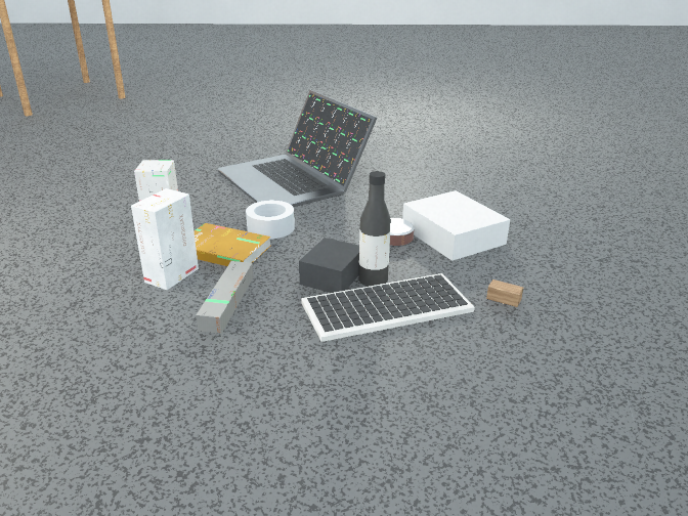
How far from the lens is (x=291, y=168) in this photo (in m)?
1.769

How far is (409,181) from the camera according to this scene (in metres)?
1.719

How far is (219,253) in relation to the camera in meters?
1.295

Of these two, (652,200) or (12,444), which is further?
(652,200)

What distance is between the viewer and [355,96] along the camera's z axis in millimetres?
2533

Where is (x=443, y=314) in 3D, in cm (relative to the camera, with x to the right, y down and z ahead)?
(18.4, 10.5, 112.9)

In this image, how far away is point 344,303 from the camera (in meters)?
1.143

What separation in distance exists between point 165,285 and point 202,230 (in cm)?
22.2

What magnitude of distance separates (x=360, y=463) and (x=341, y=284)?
0.423 meters

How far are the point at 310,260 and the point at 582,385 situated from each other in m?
0.536

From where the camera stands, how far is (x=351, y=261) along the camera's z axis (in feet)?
3.964

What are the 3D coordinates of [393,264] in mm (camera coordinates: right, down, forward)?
(106, 14, 1308)

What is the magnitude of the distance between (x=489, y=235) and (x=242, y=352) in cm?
62.5

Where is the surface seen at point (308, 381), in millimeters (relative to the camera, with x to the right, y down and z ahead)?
(-57, 199, 975)

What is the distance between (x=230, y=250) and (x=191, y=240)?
3.89 inches

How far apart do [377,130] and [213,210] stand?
0.810 m

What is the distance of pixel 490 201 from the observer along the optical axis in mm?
1605

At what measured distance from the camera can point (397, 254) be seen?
53.05 inches

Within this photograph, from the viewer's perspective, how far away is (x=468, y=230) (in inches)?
51.59
